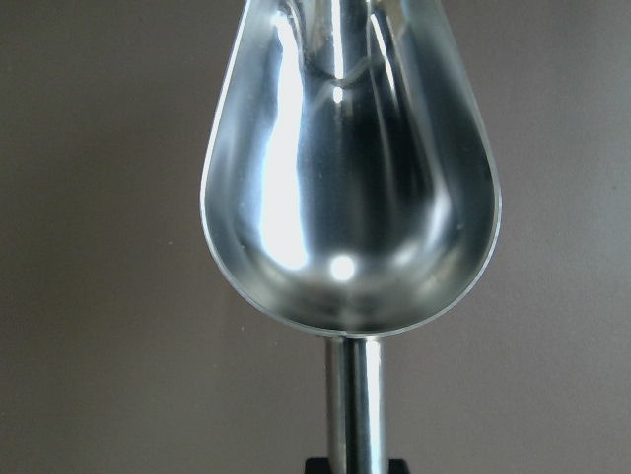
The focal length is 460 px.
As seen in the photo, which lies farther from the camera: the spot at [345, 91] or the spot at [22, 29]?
The spot at [22, 29]
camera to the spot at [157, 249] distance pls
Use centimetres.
28.9 cm
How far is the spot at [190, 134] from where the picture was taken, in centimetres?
29.4 cm
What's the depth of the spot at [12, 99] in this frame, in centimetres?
29.2 cm
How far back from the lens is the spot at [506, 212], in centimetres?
29.6 cm
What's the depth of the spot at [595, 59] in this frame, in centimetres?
30.3 cm
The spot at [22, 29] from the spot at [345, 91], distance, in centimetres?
25.0 cm
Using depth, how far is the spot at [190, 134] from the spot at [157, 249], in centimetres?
7.6 cm
